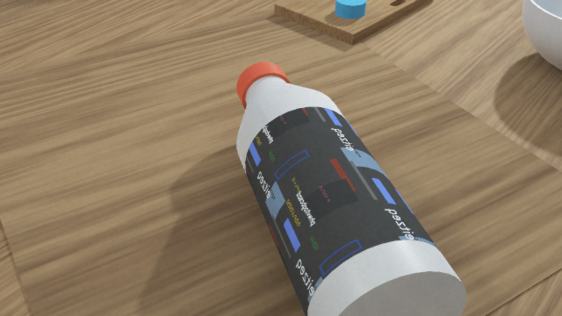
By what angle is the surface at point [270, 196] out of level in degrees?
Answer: 70°.
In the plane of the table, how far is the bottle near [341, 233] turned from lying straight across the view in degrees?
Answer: 72°.
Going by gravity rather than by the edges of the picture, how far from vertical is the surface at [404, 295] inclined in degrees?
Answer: 0°.
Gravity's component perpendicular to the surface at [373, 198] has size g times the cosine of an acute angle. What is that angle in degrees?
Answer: 11°.
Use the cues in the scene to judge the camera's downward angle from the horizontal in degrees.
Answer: 38°.
